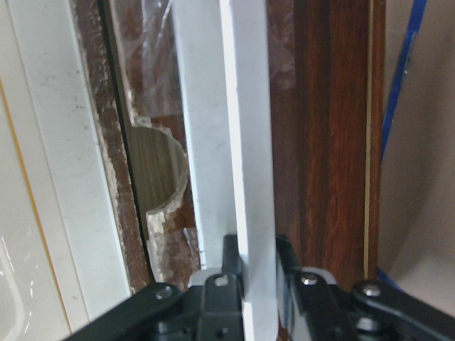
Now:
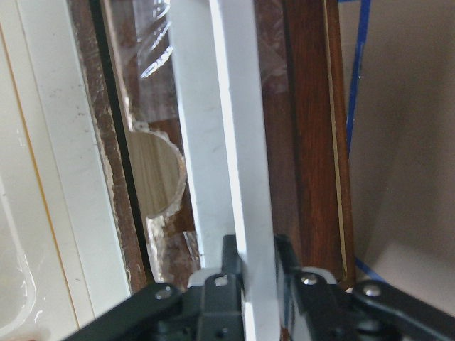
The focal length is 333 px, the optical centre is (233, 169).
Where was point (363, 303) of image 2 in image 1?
on the gripper
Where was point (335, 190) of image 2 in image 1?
[364, 197]
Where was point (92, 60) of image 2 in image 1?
[94, 41]
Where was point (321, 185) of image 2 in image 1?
[350, 192]
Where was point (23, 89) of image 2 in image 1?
[8, 75]
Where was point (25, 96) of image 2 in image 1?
[10, 84]
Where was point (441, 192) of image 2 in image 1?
out of view
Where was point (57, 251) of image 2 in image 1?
[51, 266]
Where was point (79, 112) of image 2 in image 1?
[78, 105]
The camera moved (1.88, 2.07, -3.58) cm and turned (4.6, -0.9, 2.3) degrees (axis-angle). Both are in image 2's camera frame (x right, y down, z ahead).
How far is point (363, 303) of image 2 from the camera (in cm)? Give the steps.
Same point in image 1: it moves with the camera, so can't triangulate
Depth ~ 10.2 cm
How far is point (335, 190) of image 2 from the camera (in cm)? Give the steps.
Same point in image 1: (364, 197)
Lens distortion: small
Corrected for the turn = (364, 197) rotated by (-4.6, 0.9, -2.3) degrees = (373, 219)
Disparity in x = 373 - 335 = 38 px
Pixels from centre = 373 - 233 = 140 px
Depth = (focal length * move right - pixels from centre * move ahead) / disparity = (333 * 1.88 - 140 * (-3.58)) / 38 = (626.04 - (-501.2)) / 38 = 1127.24 / 38 = 29.7 cm
